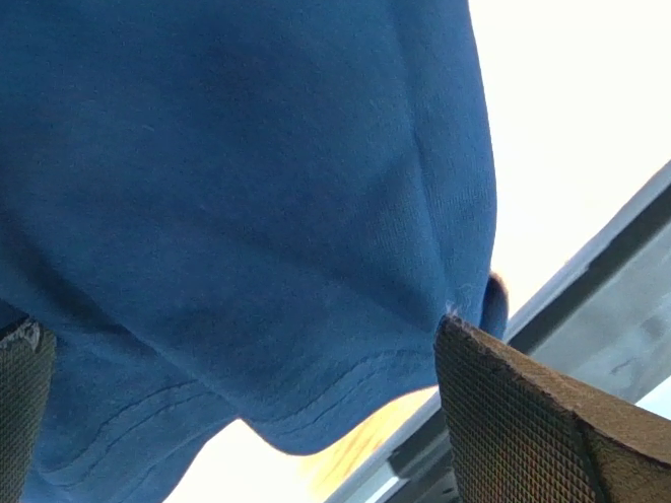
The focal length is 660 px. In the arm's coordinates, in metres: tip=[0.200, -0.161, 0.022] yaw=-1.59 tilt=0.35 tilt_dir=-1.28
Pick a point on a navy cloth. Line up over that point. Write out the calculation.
Navy cloth: at (75, 99)
Where the gripper would land: (227, 298)
Error right in the image ~ -0.026 m
Error up in the image ~ 0.055 m
Image right, in the arm's axes = (cos(yaw), sin(yaw)) = (cos(-1.59), sin(-1.59)) = (-0.019, -1.000)
Image up, in the arm's axes = (-sin(yaw), cos(yaw)) = (1.000, -0.019)
Move = error right * image right + error up * image up = -0.026 * (-0.019, -1.000) + 0.055 * (1.000, -0.019) = (0.055, 0.025) m
New position = tip + move = (0.200, -0.161) + (0.055, 0.025) = (0.255, -0.136) m
Length of the move = sqrt(0.055**2 + 0.025**2) = 0.060 m
Lined up before the move (within 0.02 m)? 0.060 >= 0.02, so no
